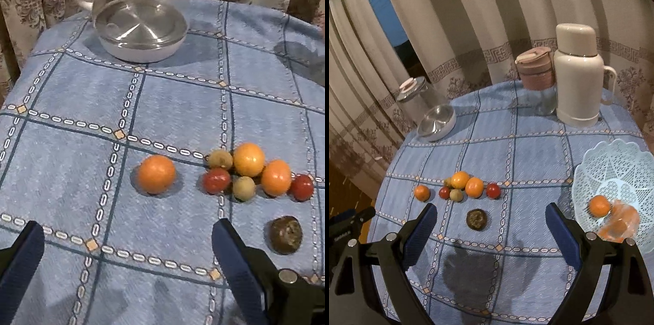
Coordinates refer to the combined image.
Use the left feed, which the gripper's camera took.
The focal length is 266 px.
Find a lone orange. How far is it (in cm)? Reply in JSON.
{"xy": [156, 174], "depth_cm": 25.8}
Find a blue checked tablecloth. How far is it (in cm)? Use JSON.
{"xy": [173, 110], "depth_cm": 33.3}
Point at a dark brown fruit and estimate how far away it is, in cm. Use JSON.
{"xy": [285, 234], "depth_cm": 23.1}
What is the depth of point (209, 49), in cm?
40.4
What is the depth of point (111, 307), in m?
0.217
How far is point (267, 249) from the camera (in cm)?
24.2
